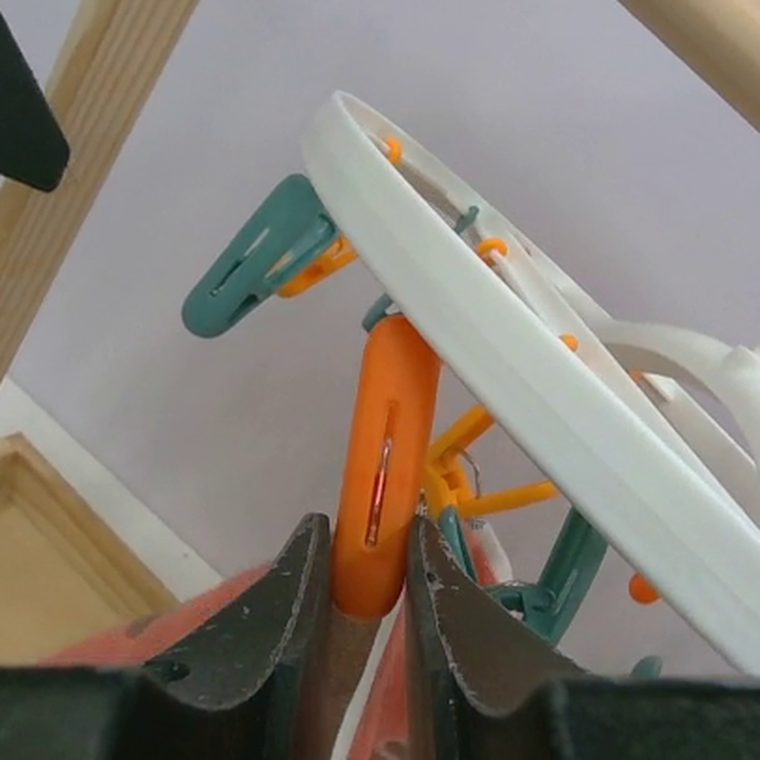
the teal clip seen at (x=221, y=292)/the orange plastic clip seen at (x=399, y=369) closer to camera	orange plastic clip
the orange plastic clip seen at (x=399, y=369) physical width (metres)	0.015
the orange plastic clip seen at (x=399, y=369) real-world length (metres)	0.058
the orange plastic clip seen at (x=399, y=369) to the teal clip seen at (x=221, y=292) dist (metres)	0.129
